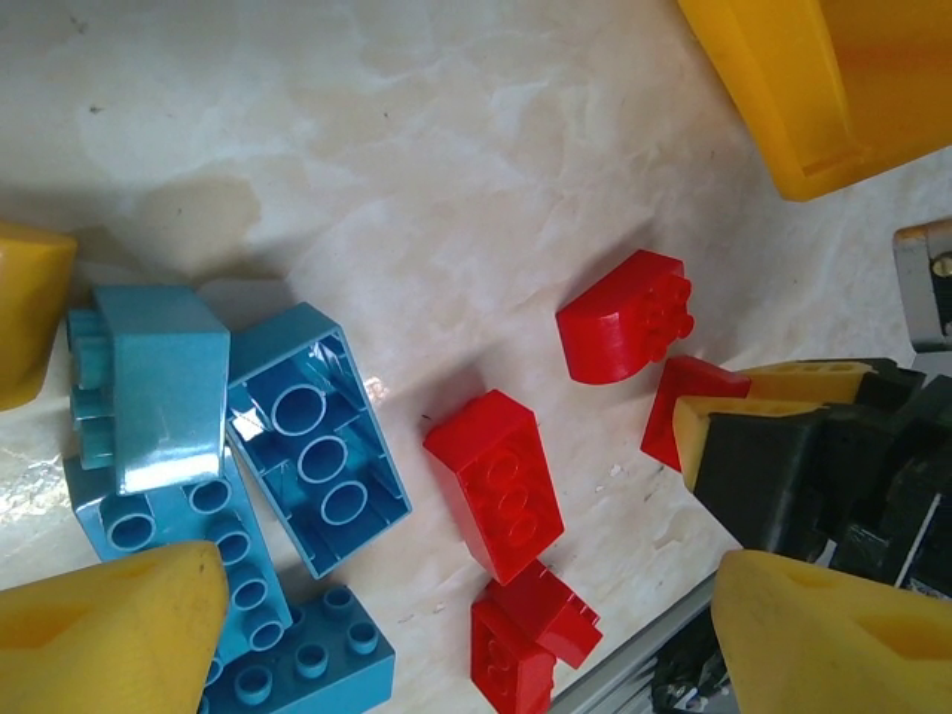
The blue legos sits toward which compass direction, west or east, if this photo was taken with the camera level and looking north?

West

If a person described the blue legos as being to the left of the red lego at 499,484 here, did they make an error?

No

